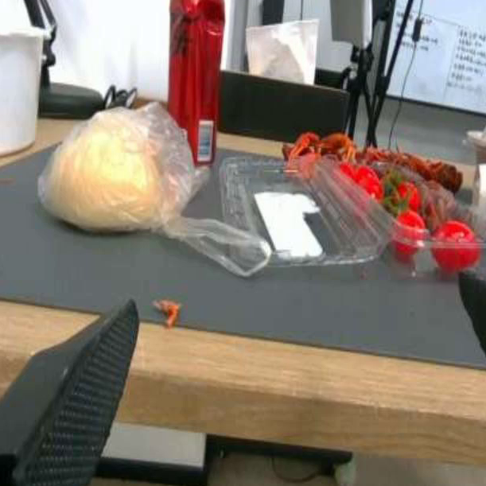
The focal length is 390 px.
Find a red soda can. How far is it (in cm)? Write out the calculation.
Position in the image: (196, 31)
Edge pixels: (169, 71), (218, 72)
Apparent size = √((218 − 169)² + (72 − 71)²) = 49 px
Physical size ≈ 5.1 cm
Distance = focal length × physical size / apparent size = 390 × 5.1 / 49 = 40.6 cm
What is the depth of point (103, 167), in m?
0.25
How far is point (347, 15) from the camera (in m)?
1.31
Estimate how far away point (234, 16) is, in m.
0.77
